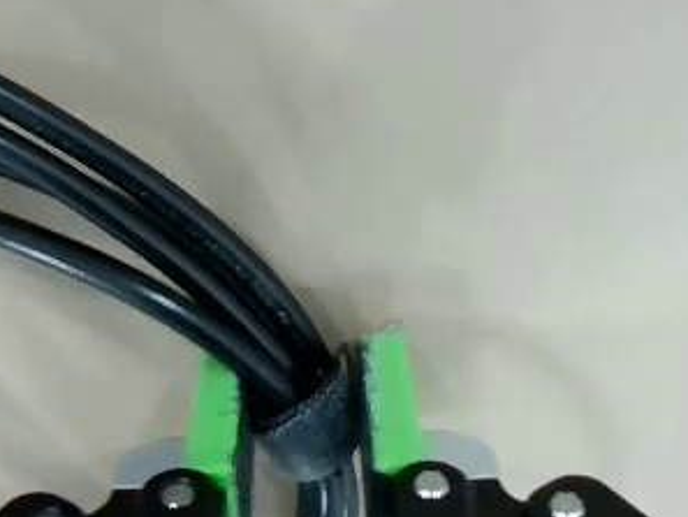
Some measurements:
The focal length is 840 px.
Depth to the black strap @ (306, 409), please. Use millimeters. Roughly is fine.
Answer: 142
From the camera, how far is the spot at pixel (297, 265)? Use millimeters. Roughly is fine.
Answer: 156
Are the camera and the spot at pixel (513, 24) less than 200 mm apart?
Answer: yes
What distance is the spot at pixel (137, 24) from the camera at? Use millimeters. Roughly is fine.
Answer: 141
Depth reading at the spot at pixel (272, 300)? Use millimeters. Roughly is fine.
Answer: 141
